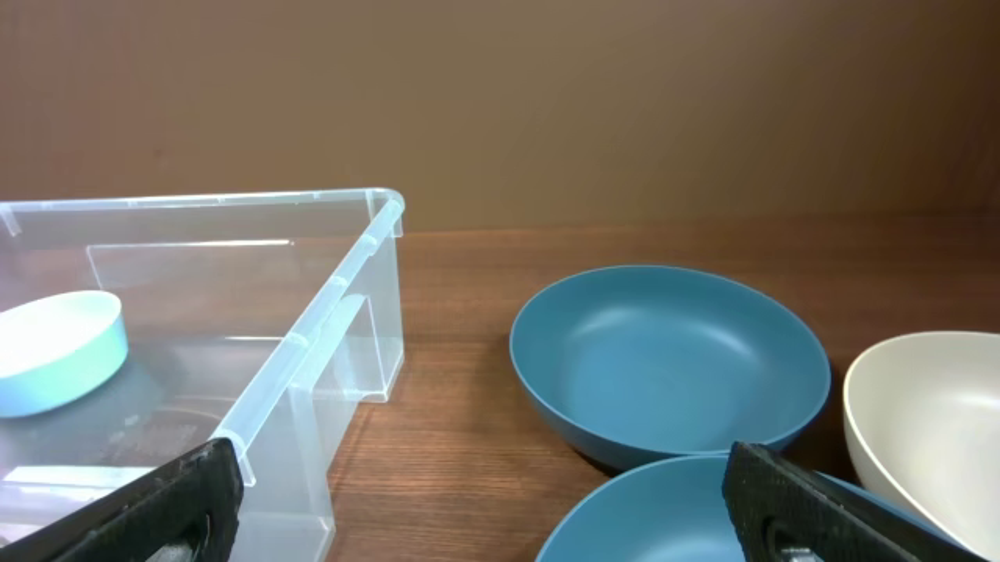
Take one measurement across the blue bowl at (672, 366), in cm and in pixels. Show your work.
Actual span ~ 19.3 cm
Edges: (522, 381), (818, 341)
Span in the image = sqrt((818 - 522)**2 + (381 - 341)**2) = 299 px
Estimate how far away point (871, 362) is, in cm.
30.3
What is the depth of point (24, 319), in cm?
41.2
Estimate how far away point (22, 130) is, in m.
0.596
